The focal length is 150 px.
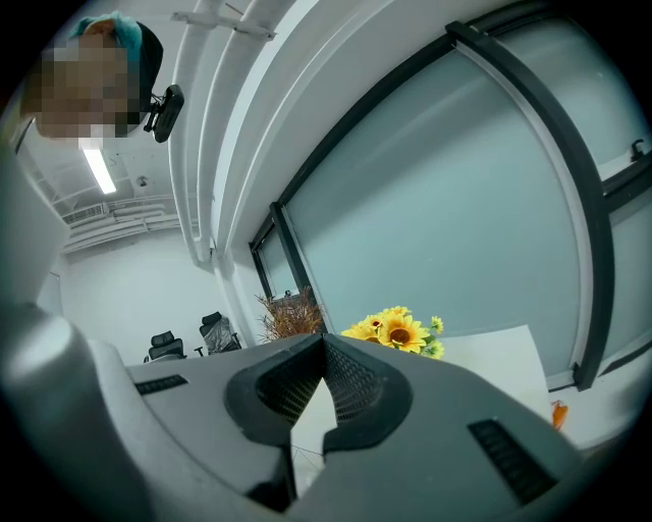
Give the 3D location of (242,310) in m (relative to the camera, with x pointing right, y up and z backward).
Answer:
(-1.307, -0.800, -2.212)

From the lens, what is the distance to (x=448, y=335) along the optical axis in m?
0.597

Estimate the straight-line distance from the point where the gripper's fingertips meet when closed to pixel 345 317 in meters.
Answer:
1.088

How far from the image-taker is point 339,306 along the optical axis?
113.2cm

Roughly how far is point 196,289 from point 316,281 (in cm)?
245.2

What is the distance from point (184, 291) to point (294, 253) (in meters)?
2.421

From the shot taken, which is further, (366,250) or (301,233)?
(301,233)

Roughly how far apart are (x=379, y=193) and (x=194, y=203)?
3142mm

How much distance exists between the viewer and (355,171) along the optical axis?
2.561 ft

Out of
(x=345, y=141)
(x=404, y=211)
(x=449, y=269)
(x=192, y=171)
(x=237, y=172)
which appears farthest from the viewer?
(x=192, y=171)

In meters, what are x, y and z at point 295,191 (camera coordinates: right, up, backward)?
(-0.238, 0.555, -1.169)

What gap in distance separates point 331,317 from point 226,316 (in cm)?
229.7

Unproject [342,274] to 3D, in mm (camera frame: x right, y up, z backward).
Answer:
(118, -100, -1035)

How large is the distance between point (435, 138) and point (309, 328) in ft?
2.933

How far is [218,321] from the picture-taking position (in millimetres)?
2193

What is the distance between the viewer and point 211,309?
2329 mm

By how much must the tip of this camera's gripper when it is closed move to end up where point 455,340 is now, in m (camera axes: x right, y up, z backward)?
(0.355, -0.160, -0.204)

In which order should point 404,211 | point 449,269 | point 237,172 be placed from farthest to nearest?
point 237,172 > point 404,211 > point 449,269

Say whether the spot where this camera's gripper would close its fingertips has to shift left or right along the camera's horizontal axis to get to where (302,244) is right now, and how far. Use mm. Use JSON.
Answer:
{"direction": "left", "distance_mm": 190}

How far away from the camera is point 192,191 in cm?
210.9

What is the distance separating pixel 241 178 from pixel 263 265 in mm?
1134

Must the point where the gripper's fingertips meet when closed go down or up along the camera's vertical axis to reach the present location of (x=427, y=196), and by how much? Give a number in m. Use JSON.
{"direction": "up", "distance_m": 0.329}

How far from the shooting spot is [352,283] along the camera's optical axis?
0.991m

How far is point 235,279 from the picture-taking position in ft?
6.549

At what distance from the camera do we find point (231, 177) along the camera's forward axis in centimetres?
105.9

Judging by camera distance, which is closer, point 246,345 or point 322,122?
point 322,122

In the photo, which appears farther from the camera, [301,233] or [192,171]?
[192,171]
